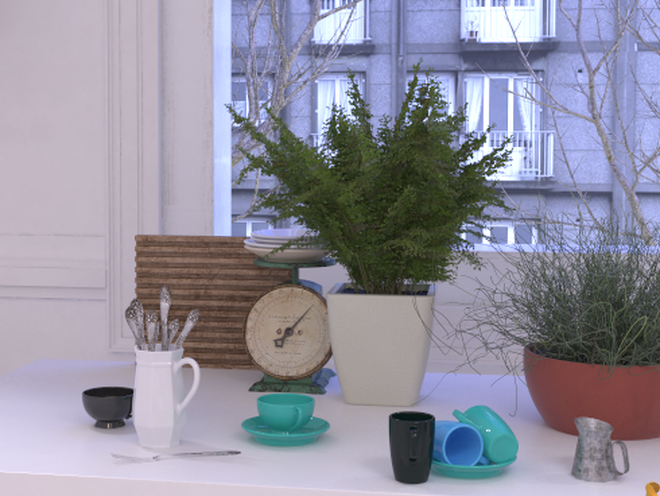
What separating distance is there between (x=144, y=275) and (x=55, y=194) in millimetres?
433

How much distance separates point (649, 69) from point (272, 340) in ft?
13.2

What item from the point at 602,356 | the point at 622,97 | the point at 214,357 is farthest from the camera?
the point at 622,97

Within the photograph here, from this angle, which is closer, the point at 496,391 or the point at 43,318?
the point at 496,391

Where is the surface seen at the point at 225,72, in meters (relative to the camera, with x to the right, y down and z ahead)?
(-0.23, -0.38, 2.56)

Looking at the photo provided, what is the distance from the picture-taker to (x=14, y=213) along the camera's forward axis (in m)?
2.48

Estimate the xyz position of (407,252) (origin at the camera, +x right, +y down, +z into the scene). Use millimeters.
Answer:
(116, 7, 1820)

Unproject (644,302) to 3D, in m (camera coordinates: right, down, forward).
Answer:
(0.46, 0.08, 1.80)

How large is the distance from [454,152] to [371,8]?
4.01 meters

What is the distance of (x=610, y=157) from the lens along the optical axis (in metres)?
3.97

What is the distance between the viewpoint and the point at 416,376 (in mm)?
1823

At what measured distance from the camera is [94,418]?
1.67 meters

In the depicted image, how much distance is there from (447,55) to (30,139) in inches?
136

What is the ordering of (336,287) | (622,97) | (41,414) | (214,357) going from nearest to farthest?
(41,414)
(336,287)
(214,357)
(622,97)

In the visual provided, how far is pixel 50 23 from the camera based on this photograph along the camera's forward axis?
243 centimetres

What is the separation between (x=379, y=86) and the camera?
5.69 metres

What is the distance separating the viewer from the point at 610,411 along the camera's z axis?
1633 millimetres

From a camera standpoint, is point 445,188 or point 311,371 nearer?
point 445,188

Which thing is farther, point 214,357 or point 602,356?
point 214,357

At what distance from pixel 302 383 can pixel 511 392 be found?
337mm

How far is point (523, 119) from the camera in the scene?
5625mm

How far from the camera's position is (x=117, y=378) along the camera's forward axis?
203 cm

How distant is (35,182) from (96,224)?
0.16 metres
